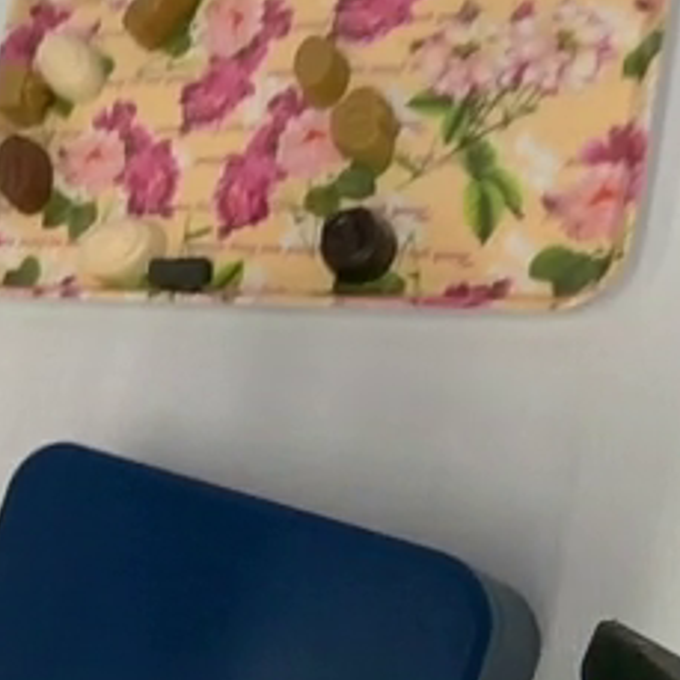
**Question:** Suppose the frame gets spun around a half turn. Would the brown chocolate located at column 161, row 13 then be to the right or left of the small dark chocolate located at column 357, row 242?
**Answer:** right

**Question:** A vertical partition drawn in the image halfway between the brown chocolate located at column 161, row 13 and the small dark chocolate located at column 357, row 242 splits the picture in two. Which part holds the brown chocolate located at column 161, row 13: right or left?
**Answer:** left

